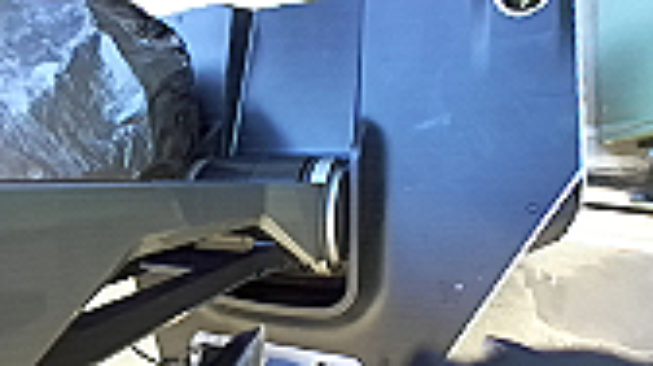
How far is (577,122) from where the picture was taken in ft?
1.151

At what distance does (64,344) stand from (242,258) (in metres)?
0.127

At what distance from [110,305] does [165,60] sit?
247mm

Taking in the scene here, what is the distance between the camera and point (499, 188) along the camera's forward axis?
36.2 centimetres

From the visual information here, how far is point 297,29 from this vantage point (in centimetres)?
50.5

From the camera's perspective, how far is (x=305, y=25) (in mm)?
502

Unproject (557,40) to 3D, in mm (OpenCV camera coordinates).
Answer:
(242, -148, 363)

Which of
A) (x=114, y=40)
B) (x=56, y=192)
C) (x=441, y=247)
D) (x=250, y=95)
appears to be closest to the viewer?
(x=56, y=192)

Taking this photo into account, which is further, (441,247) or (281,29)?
(281,29)

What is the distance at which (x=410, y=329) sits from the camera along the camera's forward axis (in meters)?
0.366

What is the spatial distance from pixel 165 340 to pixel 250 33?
454mm

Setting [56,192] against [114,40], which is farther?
[114,40]

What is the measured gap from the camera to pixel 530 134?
362mm

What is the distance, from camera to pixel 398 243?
1.239 feet

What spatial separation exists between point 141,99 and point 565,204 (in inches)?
16.45

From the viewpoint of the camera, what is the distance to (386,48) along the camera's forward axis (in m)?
0.412

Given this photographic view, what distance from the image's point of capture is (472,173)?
37.1 centimetres

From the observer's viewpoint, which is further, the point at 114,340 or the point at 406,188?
the point at 406,188

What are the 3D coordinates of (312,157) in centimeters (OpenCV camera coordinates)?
(-1.2, -2.5, 35.2)

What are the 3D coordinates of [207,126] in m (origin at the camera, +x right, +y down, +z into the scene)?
(-0.160, -0.077, 0.480)

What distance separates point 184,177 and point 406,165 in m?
0.239

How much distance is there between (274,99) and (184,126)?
0.163m

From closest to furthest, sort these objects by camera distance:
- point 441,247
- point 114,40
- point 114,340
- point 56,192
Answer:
1. point 56,192
2. point 114,340
3. point 114,40
4. point 441,247
